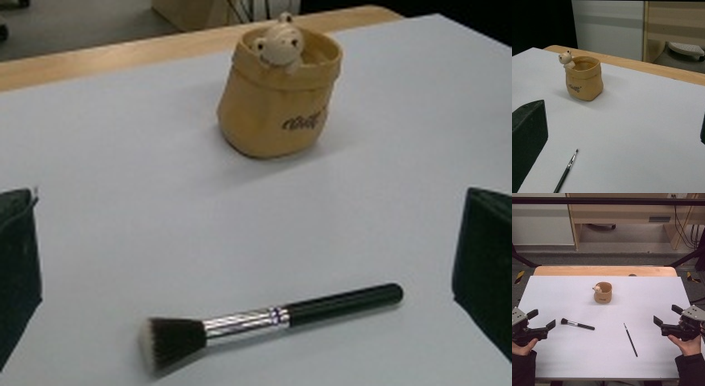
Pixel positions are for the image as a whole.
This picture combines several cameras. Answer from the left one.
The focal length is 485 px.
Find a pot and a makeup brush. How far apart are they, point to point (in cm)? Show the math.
Pot: pixel (279, 92), depth ~ 33.2 cm
Makeup brush: pixel (263, 318), depth ~ 24.7 cm
Difference across the image ~ 13.3 cm
Depth difference = 33.2 - 24.7 = 8.5 cm
Distance = sqrt(difference across the image**2 + depth difference**2) = sqrt(13.3**2 + 8.5**2) = 15.8 cm
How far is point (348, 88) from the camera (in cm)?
47.5
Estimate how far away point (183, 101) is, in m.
0.426
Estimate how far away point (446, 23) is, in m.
0.644
